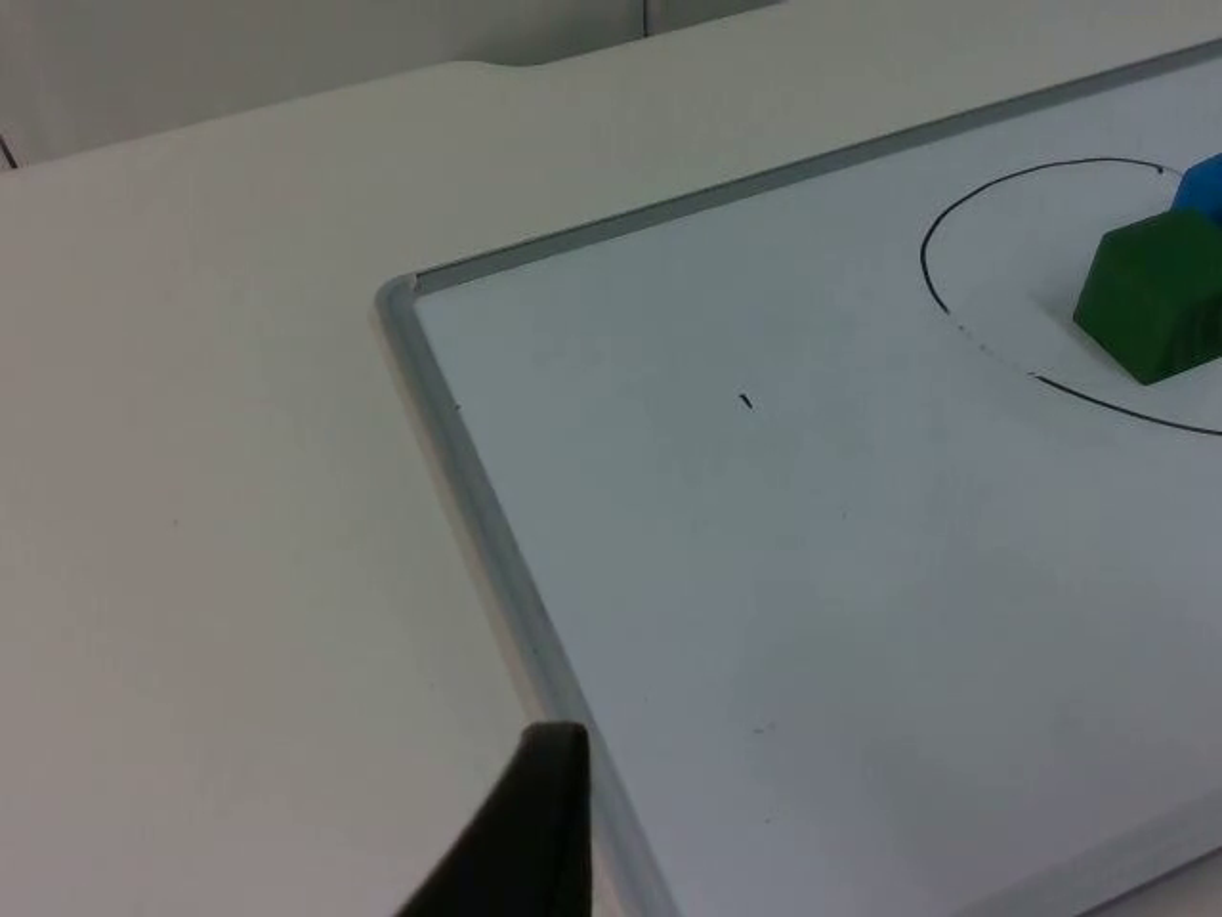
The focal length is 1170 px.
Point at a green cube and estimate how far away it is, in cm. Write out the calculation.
Pixel: (1156, 295)
Endpoints: (1147, 218), (1147, 384)
Size in the image = 384 − 218 = 166 px
Physical size ≈ 7.1 cm
Depth = focal length × physical size ÷ size in the image = 1170 × 7.1 ÷ 166 = 50.0 cm
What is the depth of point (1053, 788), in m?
0.398
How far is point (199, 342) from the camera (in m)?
0.570
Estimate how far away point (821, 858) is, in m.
0.385
